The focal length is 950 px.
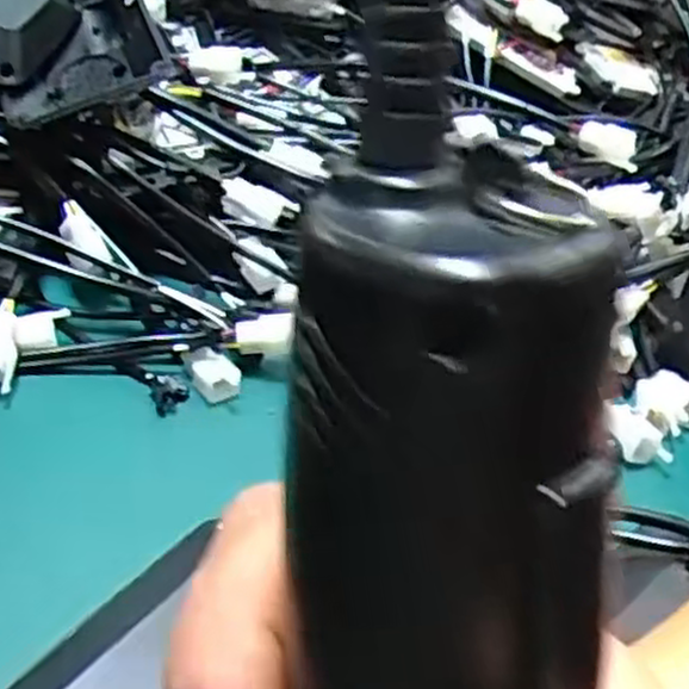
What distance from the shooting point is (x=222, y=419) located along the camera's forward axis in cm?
44.4

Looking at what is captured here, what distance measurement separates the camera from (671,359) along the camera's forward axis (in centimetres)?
51.2

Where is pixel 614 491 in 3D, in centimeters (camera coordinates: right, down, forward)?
(12.8, 7.0, 45.5)

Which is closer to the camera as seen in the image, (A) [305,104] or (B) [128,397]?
(B) [128,397]

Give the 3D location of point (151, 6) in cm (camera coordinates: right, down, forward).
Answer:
(-12.8, -22.5, 62.5)

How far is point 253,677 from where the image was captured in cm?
12.5

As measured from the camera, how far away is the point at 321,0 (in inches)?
27.47

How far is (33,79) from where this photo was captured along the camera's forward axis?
20.17 inches

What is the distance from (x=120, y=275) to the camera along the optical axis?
1.573 feet

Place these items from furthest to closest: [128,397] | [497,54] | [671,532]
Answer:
[497,54], [128,397], [671,532]

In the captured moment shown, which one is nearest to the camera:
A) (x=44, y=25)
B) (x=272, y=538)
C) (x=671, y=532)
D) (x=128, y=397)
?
(x=272, y=538)

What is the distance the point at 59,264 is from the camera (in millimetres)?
475

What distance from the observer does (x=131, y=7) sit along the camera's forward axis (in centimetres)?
55.8

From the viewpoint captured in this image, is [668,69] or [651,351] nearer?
[651,351]

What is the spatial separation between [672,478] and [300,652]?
365mm

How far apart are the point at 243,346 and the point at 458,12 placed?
0.347 meters

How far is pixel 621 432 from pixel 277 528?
0.355 metres

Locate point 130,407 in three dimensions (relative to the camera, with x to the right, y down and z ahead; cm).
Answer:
(-10.0, 2.9, 44.3)

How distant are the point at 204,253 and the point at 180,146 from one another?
0.067m

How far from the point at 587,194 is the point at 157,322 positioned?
25.4 centimetres

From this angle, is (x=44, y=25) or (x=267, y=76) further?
(x=267, y=76)

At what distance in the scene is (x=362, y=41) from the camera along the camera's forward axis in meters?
0.669
